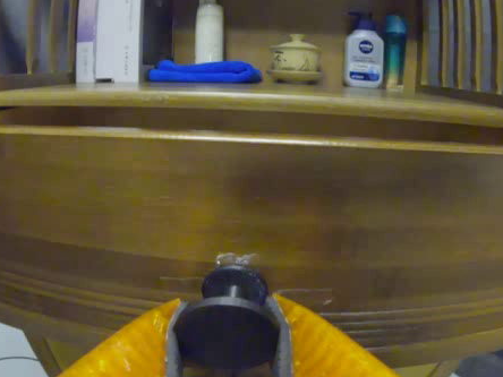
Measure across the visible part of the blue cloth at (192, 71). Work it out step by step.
Actual size ≈ 15.7 cm
Edge pixels: (150, 71), (260, 72)
Size in pixels = √((260 - 150)² + (72 - 71)²) = 110 px
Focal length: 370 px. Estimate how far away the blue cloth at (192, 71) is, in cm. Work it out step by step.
Depth = focal length × actual size / size in pixels = 370 × 15.7 / 110 = 52.8 cm
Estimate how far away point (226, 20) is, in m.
0.636
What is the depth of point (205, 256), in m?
0.145
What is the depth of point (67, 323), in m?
0.161
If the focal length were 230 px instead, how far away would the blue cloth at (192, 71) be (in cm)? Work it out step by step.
Depth = focal length × actual size / size in pixels = 230 × 15.7 / 110 = 32.8 cm
